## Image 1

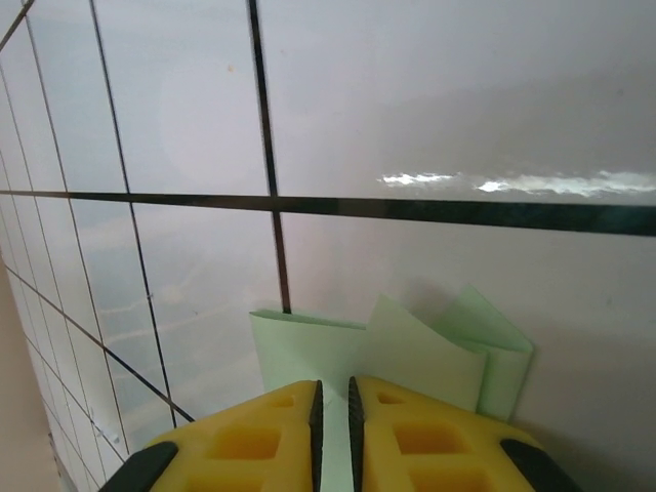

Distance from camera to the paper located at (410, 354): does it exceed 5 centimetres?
yes
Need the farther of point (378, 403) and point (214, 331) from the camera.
point (214, 331)
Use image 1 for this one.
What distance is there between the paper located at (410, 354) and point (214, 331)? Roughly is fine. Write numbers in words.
nine centimetres
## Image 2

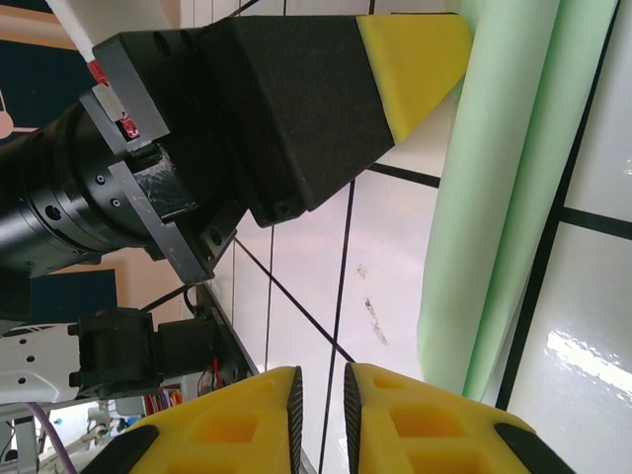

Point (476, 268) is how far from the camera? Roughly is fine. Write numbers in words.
eleven centimetres
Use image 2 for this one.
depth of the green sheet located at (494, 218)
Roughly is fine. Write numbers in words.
eleven centimetres
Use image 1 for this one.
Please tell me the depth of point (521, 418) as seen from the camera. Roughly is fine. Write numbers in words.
seven centimetres
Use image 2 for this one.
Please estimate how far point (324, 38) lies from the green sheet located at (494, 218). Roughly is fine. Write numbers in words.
seven centimetres
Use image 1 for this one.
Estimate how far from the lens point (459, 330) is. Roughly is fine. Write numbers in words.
seven centimetres
